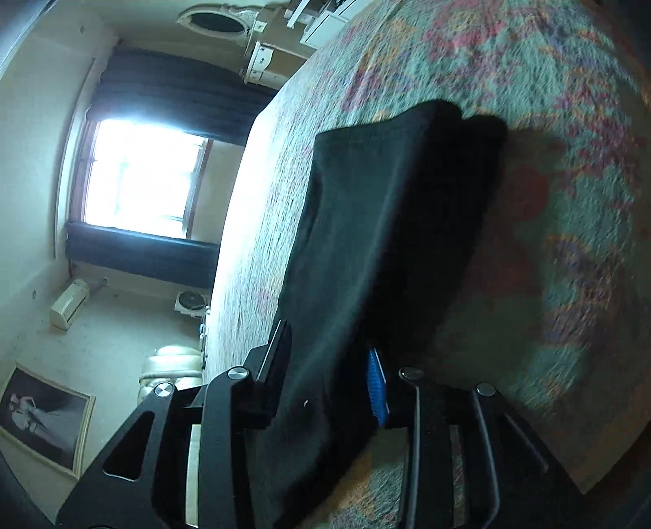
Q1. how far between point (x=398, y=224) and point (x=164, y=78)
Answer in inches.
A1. 123.4

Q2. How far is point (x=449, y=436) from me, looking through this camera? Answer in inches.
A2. 1.9

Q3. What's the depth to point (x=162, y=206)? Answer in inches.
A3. 99.6

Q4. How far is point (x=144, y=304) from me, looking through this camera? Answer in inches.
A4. 93.1

